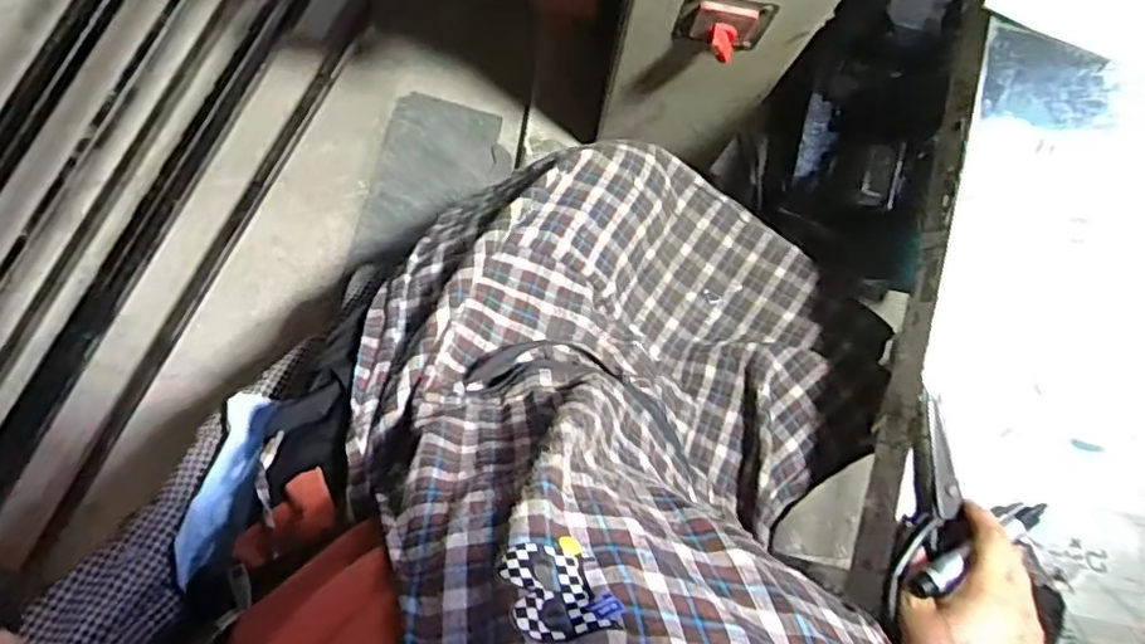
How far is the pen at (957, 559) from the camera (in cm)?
49.7
